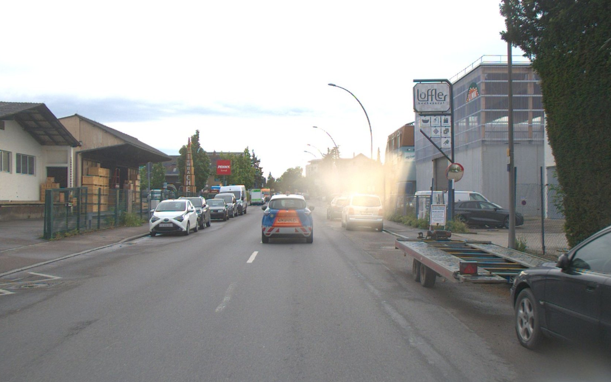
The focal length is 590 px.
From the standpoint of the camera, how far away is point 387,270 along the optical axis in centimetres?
1250

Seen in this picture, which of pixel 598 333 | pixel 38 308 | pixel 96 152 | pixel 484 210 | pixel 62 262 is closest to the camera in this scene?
pixel 598 333

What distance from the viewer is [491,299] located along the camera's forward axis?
9.06 meters

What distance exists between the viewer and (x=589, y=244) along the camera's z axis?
18.3 feet

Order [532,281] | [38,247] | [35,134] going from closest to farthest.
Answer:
[532,281]
[38,247]
[35,134]

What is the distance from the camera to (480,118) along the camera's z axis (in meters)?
52.2

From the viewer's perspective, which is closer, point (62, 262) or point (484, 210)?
point (62, 262)

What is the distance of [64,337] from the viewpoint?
6.64 meters

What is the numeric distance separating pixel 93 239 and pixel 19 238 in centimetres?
240

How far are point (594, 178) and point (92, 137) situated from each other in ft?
135

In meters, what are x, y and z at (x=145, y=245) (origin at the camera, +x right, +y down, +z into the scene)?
(-5.39, 1.75, 19.94)

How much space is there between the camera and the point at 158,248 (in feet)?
61.2

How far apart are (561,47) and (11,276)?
1248 cm

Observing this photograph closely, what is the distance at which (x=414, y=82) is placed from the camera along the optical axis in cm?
2624

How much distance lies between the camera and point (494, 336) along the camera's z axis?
6817 mm

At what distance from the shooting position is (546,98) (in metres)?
13.7

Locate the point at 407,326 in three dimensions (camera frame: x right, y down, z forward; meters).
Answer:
(1.25, 1.58, 7.27)

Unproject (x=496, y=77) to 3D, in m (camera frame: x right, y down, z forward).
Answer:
(17.65, -9.97, 55.22)

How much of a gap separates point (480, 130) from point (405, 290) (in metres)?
44.8

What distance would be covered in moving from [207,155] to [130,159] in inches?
535

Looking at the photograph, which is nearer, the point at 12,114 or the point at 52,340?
the point at 52,340

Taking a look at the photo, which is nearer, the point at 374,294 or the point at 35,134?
the point at 374,294

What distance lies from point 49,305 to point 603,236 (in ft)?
24.1
